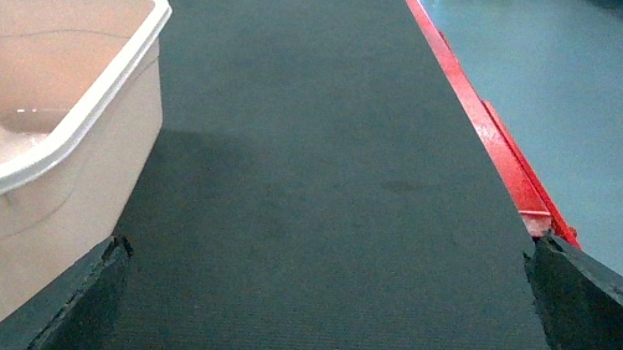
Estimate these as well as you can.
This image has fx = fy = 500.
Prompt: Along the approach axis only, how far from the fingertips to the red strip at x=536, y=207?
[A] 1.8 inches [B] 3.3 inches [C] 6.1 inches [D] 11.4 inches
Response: D

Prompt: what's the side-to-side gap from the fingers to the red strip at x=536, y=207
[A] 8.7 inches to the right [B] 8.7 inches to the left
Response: A

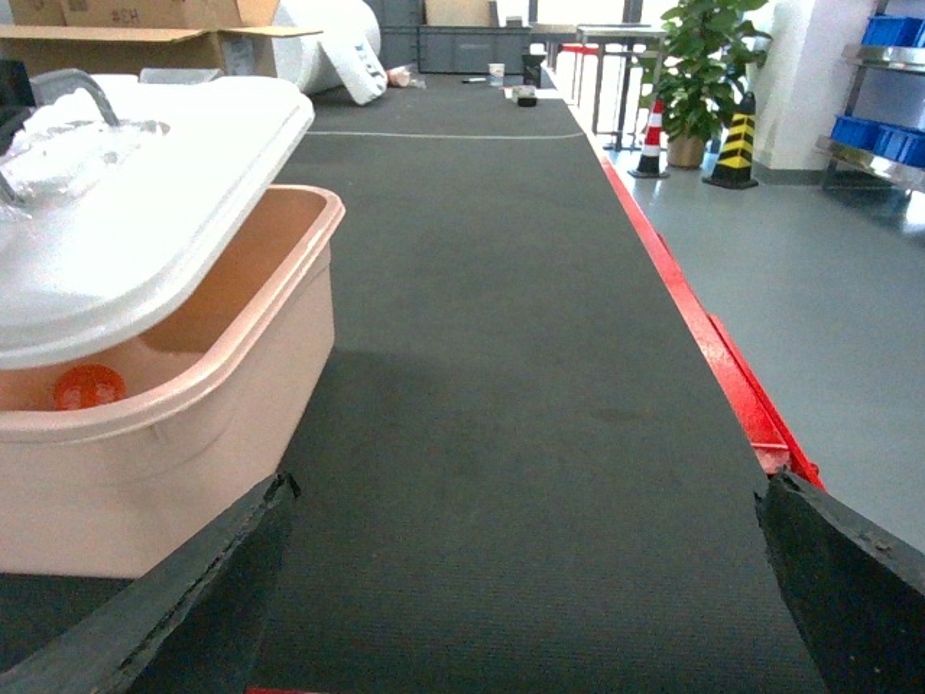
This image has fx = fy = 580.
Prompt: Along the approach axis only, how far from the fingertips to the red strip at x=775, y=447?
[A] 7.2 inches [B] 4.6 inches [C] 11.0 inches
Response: C

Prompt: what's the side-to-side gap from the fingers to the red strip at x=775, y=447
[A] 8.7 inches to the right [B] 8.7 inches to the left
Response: A

